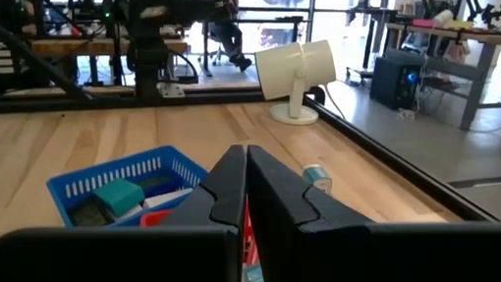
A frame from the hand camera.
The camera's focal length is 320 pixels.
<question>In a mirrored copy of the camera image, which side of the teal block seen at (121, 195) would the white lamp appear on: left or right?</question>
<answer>left</answer>
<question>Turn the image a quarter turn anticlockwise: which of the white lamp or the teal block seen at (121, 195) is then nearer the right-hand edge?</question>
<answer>the teal block</answer>
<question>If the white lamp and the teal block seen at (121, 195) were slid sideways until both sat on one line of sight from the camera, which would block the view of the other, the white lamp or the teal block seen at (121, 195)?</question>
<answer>the teal block</answer>
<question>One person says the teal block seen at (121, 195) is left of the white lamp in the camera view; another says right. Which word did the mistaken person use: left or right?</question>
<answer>right</answer>
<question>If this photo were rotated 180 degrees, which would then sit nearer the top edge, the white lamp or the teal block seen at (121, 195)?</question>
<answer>the teal block</answer>
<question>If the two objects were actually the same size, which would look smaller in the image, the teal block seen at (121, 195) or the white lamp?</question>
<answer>the white lamp</answer>
